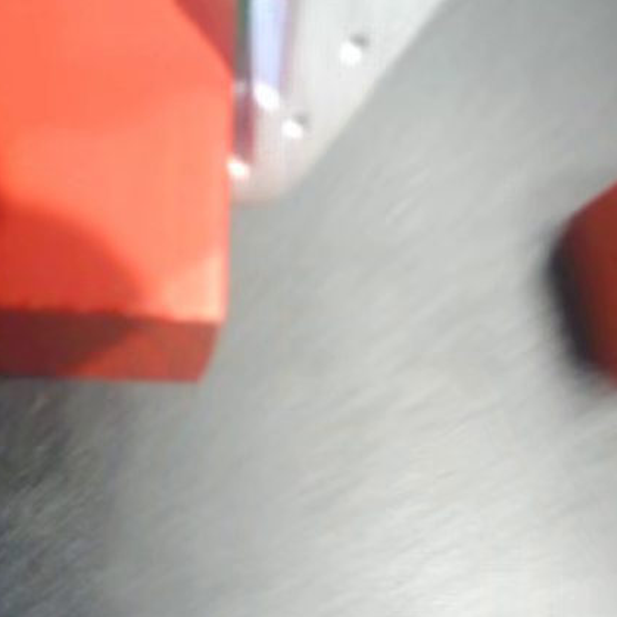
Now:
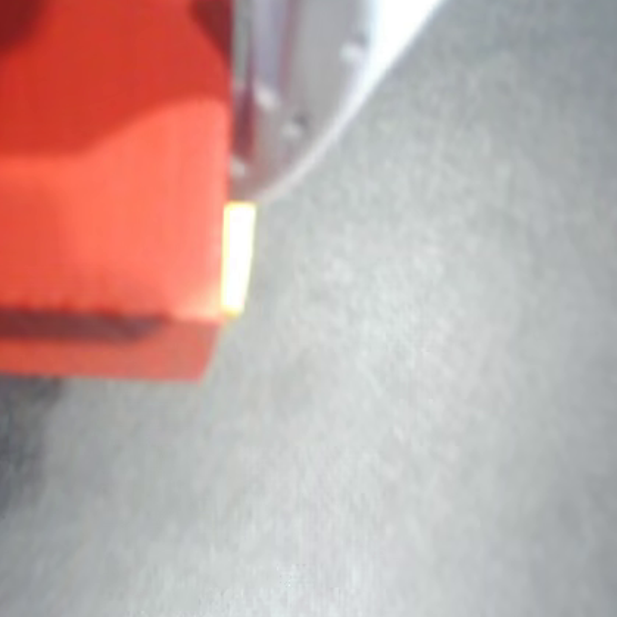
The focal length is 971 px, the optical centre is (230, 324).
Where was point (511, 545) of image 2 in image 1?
out of view
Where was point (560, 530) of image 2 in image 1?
out of view
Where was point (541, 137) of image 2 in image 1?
out of view
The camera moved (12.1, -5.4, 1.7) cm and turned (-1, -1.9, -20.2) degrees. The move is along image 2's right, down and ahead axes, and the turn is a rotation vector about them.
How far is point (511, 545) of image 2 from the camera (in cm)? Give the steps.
In image 1: out of view, so can't triangulate
Depth by eye ≈ 16.6 cm
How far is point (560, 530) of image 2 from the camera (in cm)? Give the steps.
In image 1: out of view, so can't triangulate
Depth by eye ≈ 16.7 cm
